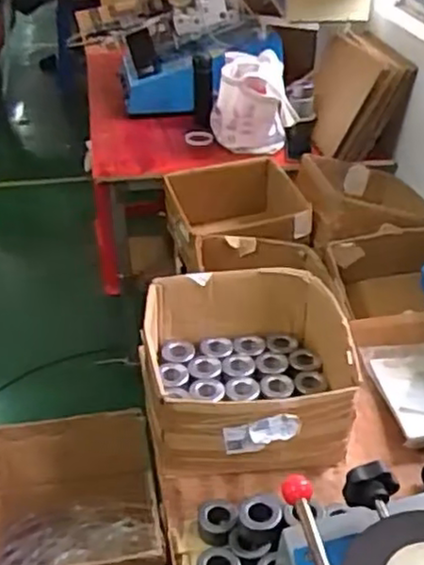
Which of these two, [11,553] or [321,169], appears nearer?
[11,553]

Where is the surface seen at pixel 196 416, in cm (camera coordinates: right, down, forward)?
(-2.2, 19.5, 96.2)

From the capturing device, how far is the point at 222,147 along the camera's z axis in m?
2.064

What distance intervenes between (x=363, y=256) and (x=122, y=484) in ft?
2.753

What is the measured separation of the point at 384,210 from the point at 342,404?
853 millimetres

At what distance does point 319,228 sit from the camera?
1.695 m

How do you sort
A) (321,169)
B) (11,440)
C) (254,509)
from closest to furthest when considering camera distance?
1. (254,509)
2. (11,440)
3. (321,169)

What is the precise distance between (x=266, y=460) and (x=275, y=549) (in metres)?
0.159

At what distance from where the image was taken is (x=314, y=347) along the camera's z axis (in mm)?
1241

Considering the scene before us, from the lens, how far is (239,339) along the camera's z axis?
50.25 inches

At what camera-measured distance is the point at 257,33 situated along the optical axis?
2244 mm

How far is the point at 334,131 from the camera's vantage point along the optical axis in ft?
6.981

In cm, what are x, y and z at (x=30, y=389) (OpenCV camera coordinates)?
(-56.7, 33.7, 211.6)

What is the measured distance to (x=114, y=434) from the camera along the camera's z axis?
1188 mm

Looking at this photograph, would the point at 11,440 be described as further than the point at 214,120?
No

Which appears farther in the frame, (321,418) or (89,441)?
(89,441)

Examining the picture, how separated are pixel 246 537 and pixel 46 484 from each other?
1.570ft

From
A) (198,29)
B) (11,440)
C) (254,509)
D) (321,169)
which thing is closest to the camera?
(254,509)

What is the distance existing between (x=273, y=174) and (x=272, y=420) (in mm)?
1037

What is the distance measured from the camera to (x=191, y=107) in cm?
220.9

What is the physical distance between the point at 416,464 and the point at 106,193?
4.968 feet

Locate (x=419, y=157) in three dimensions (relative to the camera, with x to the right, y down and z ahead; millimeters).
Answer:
(601, -354, 1979)

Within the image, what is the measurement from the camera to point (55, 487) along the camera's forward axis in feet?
4.091
